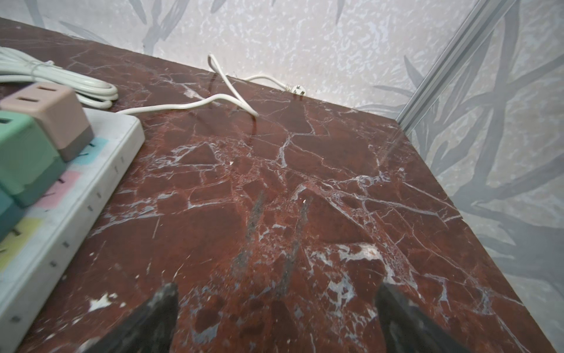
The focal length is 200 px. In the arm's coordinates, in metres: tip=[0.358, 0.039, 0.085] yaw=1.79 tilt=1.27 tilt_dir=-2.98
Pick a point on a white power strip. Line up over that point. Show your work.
White power strip: pixel (38, 251)
Where the gripper would land: (250, 329)
Error right in the image ≈ -0.139 m
Error up in the image ≈ 0.027 m
Image right, in the arm's axes = (cos(yaw), sin(yaw)) = (cos(1.79), sin(1.79)) = (-0.217, 0.976)
Image up, in the arm's axes = (-sin(yaw), cos(yaw)) = (-0.976, -0.217)
Move = error right · image right + error up · image up = -0.139 · (-0.217, 0.976) + 0.027 · (-0.976, -0.217) = (0.004, -0.142) m
Target = tip + move = (0.358, 0.039) + (0.004, -0.142) = (0.362, -0.103) m
Distance to move = √(0.004² + (-0.142)²) = 0.142 m
Already lined up (within 0.02 m)? 0.142 ≥ 0.02, so no
